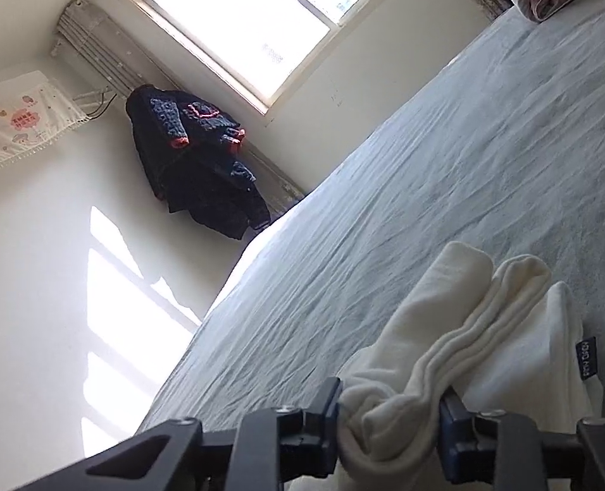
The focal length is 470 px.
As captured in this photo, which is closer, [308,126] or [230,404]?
[230,404]

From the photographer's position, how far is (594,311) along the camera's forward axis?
0.232 metres

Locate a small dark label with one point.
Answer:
[587, 359]

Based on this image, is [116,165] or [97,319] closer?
[97,319]

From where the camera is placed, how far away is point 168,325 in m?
2.448

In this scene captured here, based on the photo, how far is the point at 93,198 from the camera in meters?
2.583

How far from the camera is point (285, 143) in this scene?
9.930 ft

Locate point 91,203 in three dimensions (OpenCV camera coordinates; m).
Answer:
(-1.250, -0.258, 2.562)

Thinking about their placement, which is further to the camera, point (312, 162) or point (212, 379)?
point (312, 162)

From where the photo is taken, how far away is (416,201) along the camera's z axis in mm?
696

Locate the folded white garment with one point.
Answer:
[533, 356]

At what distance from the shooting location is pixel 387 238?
685 mm

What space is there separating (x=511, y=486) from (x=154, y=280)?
264.1 cm

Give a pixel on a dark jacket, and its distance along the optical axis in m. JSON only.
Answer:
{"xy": [198, 160], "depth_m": 2.759}

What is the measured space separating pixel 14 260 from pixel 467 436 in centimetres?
243.1

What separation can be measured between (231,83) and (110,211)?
111.4 centimetres

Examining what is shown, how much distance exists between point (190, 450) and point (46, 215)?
8.577ft

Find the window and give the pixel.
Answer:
(261,2)

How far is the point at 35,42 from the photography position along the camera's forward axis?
273.1 centimetres

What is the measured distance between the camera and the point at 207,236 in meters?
2.951

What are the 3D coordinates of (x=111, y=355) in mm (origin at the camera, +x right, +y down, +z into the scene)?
(-945, 509, 2107)
